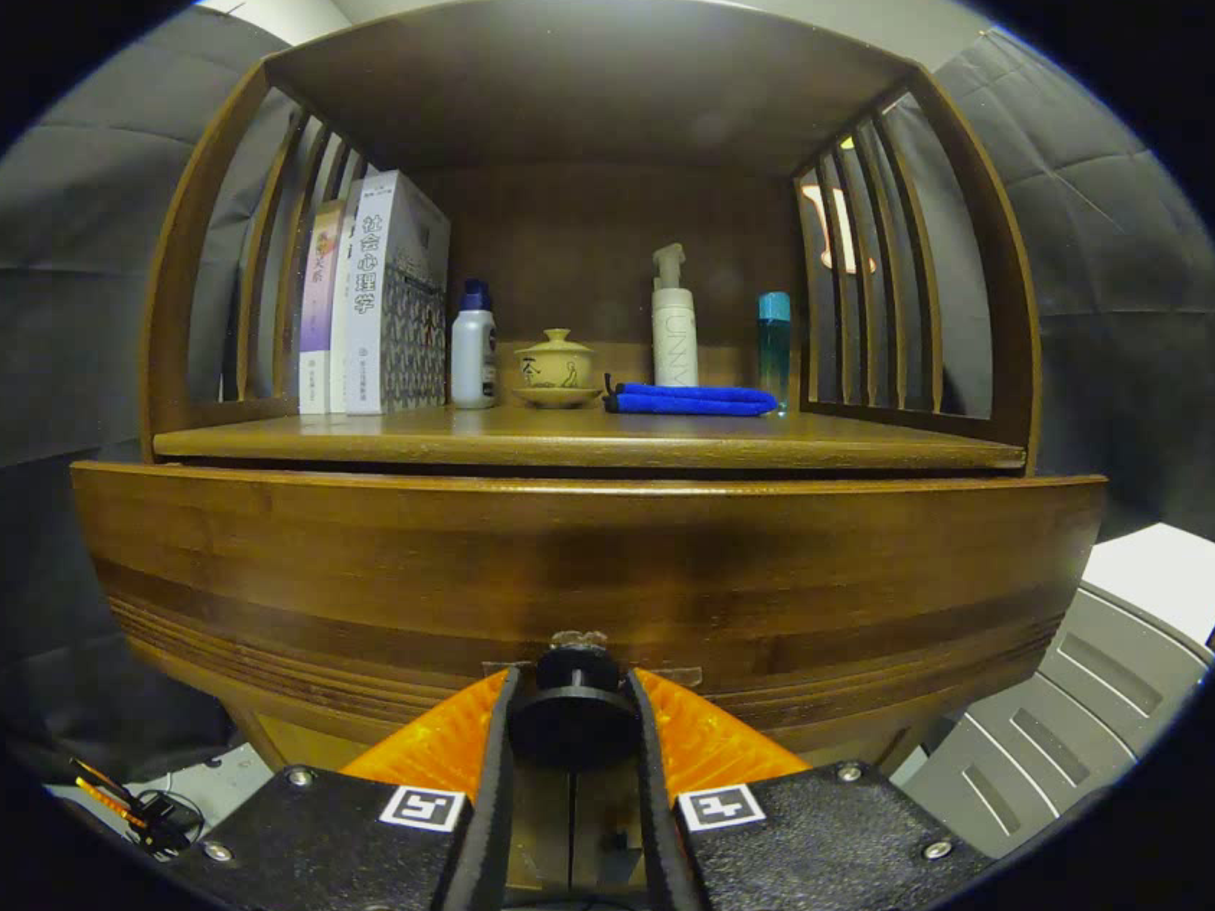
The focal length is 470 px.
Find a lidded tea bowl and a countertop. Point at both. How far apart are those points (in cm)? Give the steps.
Lidded tea bowl: at (555, 365), depth ~ 41.0 cm
Countertop: at (588, 438), depth ~ 20.0 cm
Gap in the image plane ~ 9.6 cm
Depth gap = 41.0 - 20.0 = 21.0 cm
Total distance = sqrt(gap in the image plane**2 + depth gap**2) = sqrt(9.6**2 + 21.0**2) = 23.1 cm
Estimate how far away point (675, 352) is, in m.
0.437
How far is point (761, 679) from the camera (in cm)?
16.0
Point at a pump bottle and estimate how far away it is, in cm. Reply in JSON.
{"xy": [673, 325], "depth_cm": 43.2}
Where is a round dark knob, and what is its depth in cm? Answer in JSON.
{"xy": [574, 714], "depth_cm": 11.6}
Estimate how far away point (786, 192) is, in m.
0.468
